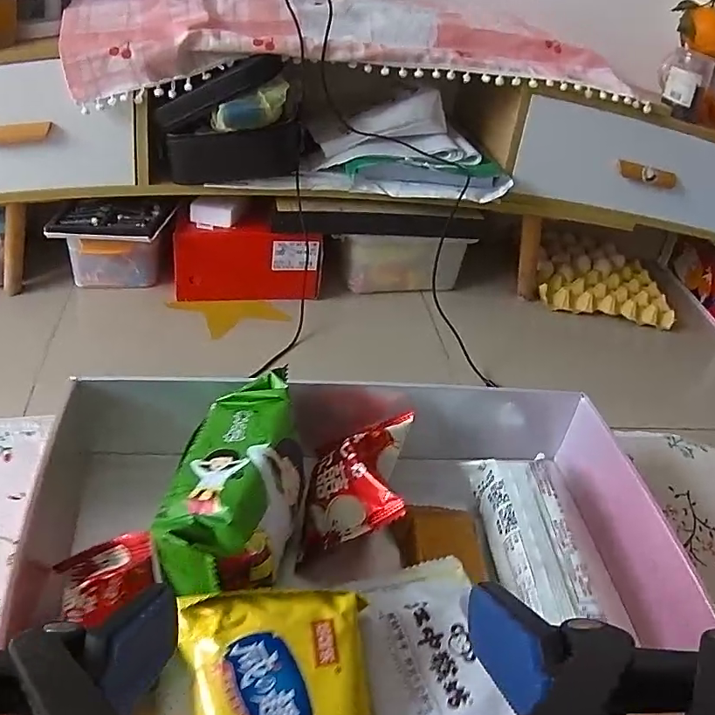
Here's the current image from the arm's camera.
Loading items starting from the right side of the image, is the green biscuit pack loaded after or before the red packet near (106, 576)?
before
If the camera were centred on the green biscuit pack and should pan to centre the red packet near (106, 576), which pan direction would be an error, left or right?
right
